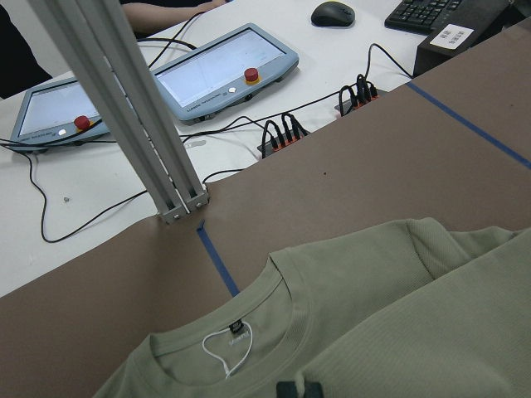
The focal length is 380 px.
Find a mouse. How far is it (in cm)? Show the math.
Pixel: (332, 12)
Edge pixels: (312, 14), (354, 14)
Size in the image = 354 - 312 = 42 px
Actual size ~ 10.3 cm
Depth = focal length * actual size / size in the image = 380 * 10.3 / 42 = 93.2 cm
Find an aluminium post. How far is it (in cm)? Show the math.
Pixel: (125, 109)
Edge pixels: (98, 114), (153, 80)
Size in the image = sqrt((153 - 98)**2 + (114 - 80)**2) = 65 px
Actual size ~ 6.2 cm
Depth = focal length * actual size / size in the image = 380 * 6.2 / 65 = 36.2 cm
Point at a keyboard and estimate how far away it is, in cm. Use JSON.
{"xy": [431, 12], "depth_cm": 87.8}
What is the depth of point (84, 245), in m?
0.651
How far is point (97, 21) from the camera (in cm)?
32.0
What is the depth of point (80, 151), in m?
0.803
